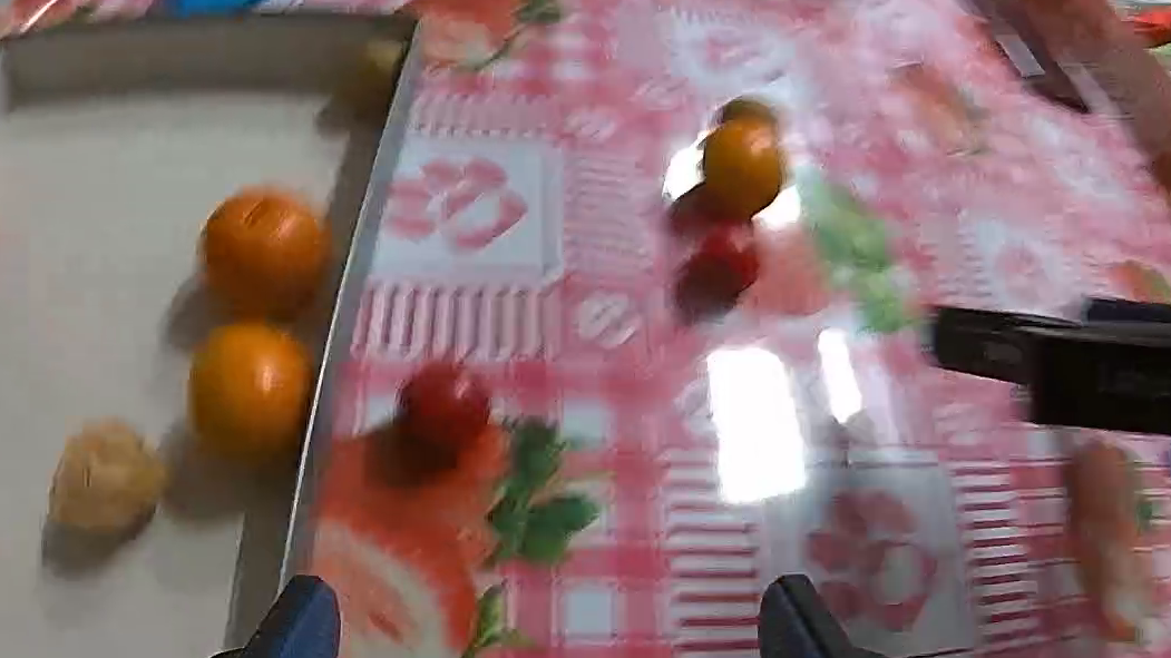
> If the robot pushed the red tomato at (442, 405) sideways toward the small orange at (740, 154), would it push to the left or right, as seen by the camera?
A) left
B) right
B)
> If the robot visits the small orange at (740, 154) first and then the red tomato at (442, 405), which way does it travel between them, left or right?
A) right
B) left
B)
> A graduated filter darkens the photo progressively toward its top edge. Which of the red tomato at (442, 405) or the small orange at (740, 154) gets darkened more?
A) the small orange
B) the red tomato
A)
